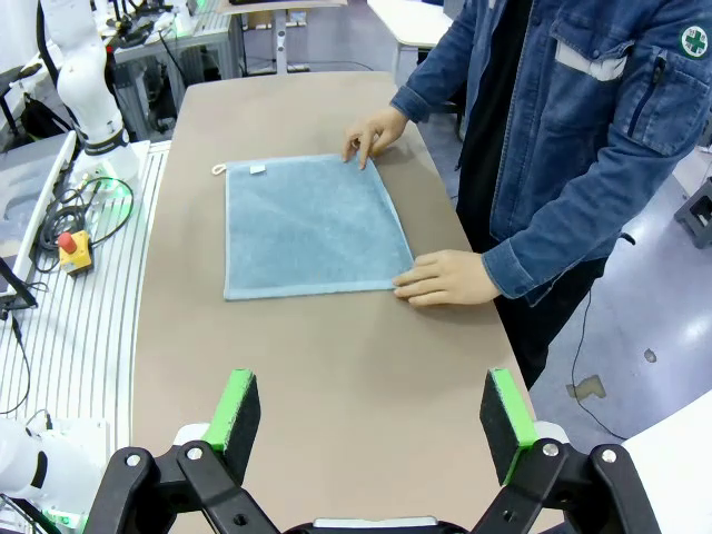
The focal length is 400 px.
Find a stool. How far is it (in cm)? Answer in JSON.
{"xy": [695, 214], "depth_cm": 212.1}
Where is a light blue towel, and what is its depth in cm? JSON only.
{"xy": [315, 228], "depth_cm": 72.8}
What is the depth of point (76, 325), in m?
0.724
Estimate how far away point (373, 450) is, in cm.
51.5
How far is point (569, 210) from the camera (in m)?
0.486
